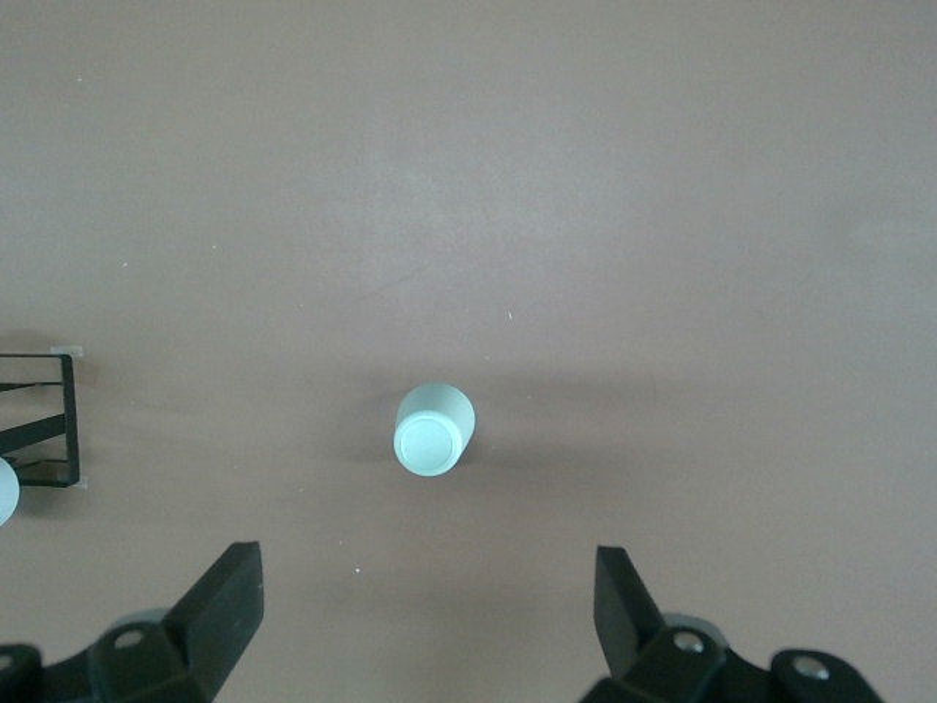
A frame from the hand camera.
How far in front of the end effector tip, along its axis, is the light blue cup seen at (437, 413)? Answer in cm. 29.4
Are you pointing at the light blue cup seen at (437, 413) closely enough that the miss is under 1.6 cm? no
